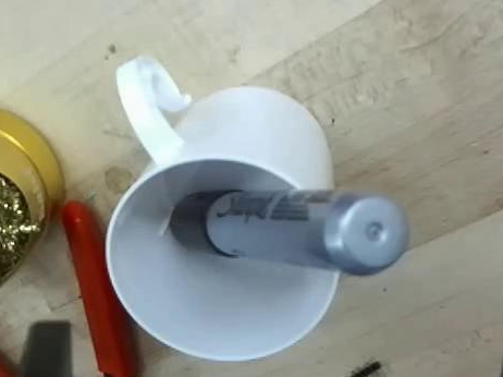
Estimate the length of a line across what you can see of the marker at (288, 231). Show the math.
Real size: about 2.0 cm
Endpoints: (284, 264), (295, 190)
Size in the image = sqrt((295 - 284)^2 + (264 - 190)^2) = 75 px
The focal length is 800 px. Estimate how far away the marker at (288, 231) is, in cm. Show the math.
Depth = focal length * real size / size in the image = 800 * 2.0 / 75 = 21.3 cm
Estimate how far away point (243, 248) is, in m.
0.240
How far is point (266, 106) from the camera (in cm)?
28.6
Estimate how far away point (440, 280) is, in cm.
33.0
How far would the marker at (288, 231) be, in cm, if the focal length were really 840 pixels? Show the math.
Depth = focal length * real size / size in the image = 840 * 2.0 / 75 = 22.4 cm
